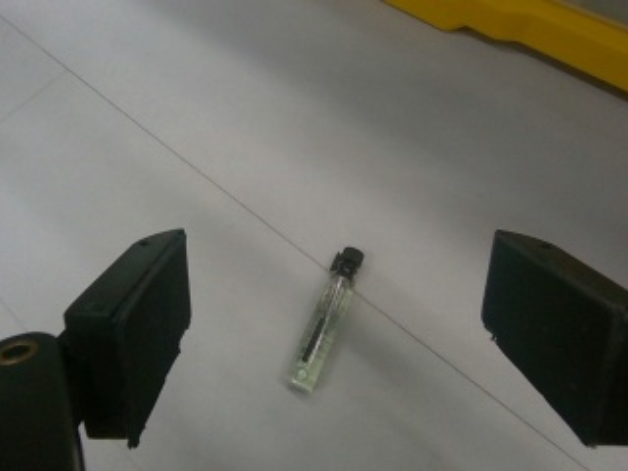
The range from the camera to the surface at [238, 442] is 14.0 centimetres.
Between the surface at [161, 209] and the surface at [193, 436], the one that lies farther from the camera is the surface at [161, 209].
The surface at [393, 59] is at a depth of 20.3 centimetres.
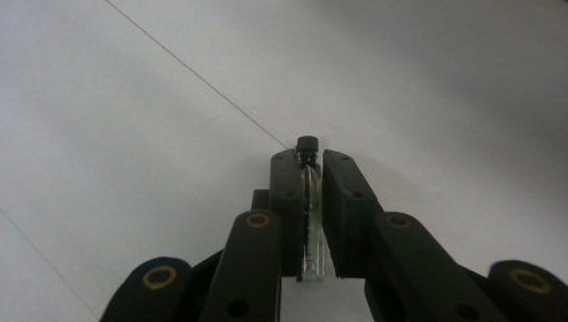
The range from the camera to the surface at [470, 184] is 11.5 centimetres.
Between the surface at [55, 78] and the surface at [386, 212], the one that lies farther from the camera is the surface at [55, 78].
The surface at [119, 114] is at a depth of 12.4 centimetres.
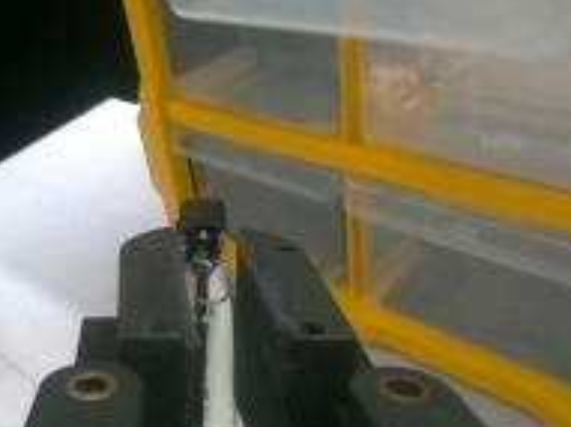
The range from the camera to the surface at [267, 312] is 8.0 centimetres.
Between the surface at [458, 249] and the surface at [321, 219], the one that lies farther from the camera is the surface at [321, 219].
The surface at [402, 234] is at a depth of 32.2 centimetres.
